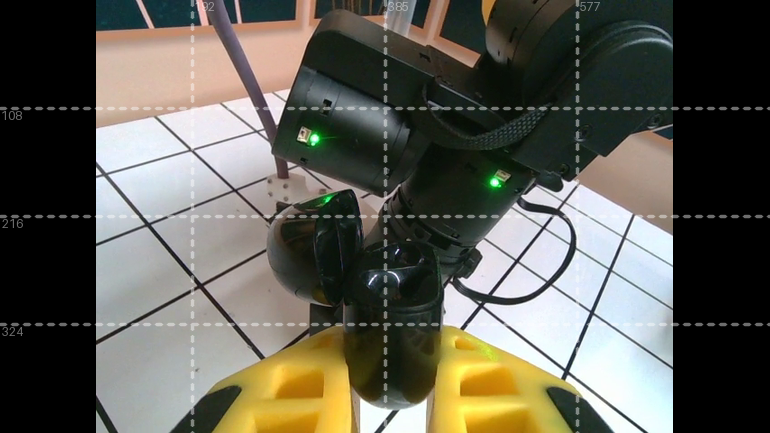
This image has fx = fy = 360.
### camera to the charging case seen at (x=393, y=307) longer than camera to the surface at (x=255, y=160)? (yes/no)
No

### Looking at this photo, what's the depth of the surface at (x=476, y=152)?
15.9 cm

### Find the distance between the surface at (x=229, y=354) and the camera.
28.9 cm

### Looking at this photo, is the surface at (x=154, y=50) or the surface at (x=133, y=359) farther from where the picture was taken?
The surface at (x=154, y=50)

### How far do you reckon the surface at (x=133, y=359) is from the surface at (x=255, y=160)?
28.2 cm

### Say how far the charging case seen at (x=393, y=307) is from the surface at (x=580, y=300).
43.4 cm

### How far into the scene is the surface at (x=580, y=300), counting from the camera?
42.2 cm

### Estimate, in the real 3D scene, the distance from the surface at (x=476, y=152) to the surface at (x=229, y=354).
25.3 cm

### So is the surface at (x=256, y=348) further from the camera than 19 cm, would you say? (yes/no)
Yes

